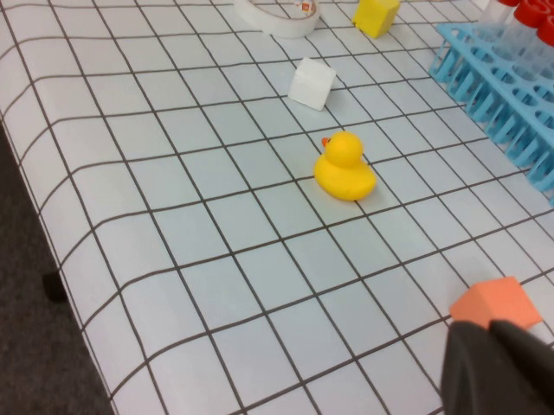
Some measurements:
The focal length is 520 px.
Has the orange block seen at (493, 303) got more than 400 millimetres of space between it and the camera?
No.
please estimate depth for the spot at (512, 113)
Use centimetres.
Looks like 50.9 centimetres.
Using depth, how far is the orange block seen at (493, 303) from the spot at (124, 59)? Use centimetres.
Looks like 34.7 centimetres.
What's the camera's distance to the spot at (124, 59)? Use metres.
The camera is 0.450 metres from the spot at (124, 59).
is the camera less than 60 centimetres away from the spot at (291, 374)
Yes.
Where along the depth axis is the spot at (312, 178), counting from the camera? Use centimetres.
Around 42.1 centimetres.
